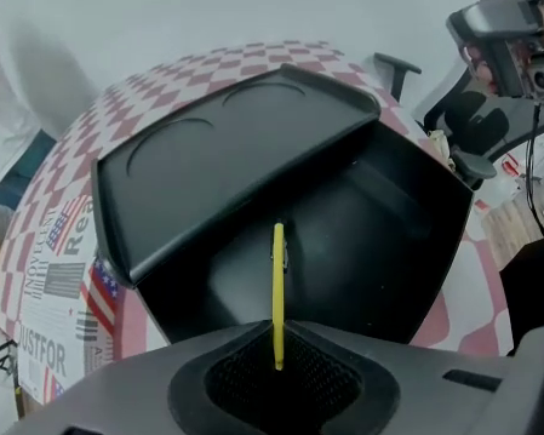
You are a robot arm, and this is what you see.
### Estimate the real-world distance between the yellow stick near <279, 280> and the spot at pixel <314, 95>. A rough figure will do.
180 millimetres

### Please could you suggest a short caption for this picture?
Open black container on a checkered tablecloth

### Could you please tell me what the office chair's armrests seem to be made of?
The armrests seem to be made of black plastic.

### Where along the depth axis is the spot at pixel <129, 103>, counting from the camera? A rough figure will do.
398 millimetres

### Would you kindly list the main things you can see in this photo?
I can see an open black container with a lid, a thin yellow object, a checkered tablecloth, a box printed with flags and lettering, a black office chair and part of a gripper.

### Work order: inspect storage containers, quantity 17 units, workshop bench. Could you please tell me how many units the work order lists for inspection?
The work order lists 17 units for inspection.

